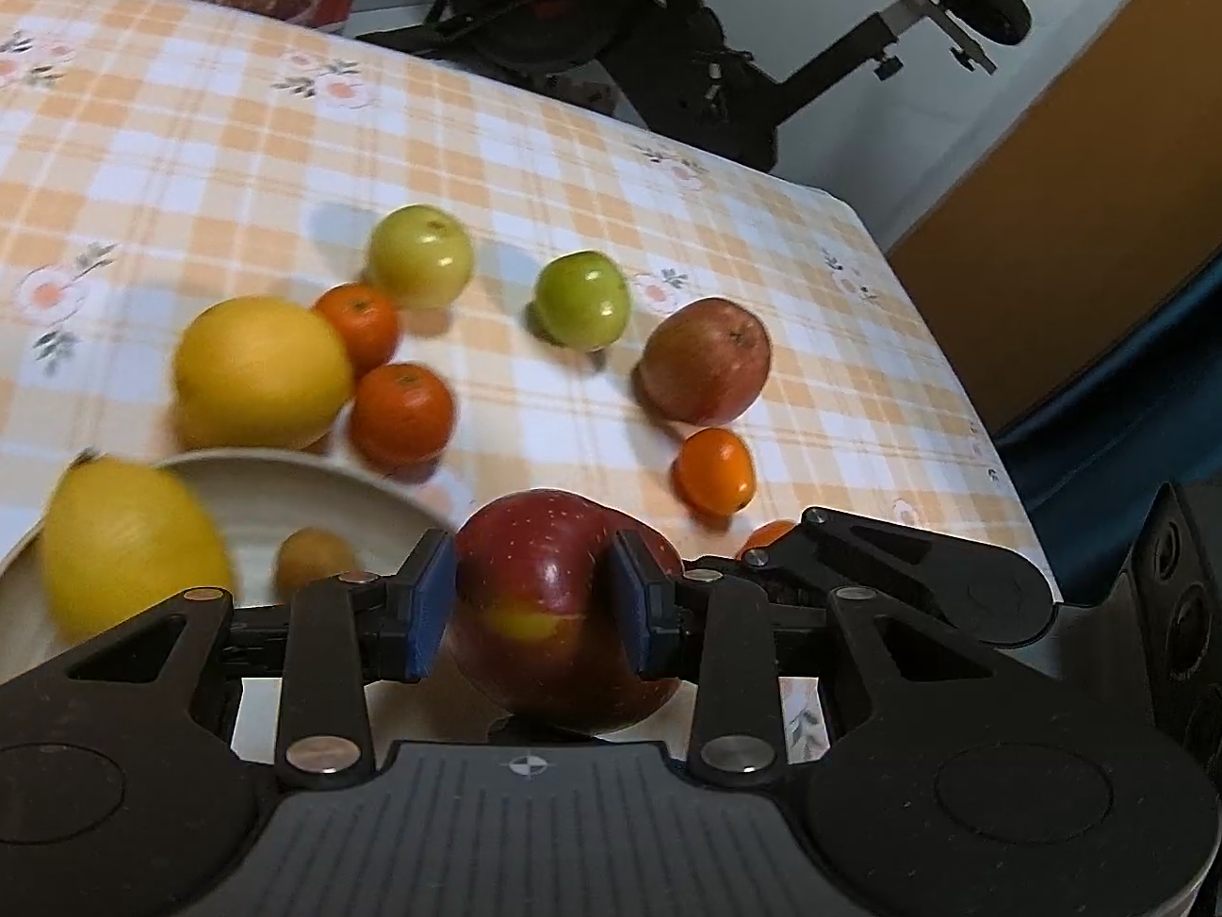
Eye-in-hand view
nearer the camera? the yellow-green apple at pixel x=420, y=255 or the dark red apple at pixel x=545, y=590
the dark red apple
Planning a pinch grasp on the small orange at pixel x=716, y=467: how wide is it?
3.9 cm
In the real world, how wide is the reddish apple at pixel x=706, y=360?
7.1 cm
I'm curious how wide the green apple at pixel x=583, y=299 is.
4.9 cm
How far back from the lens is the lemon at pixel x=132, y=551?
15.0 cm
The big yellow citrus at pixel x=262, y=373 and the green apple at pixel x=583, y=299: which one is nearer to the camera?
the big yellow citrus
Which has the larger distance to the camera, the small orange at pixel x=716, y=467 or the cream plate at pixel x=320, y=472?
the small orange
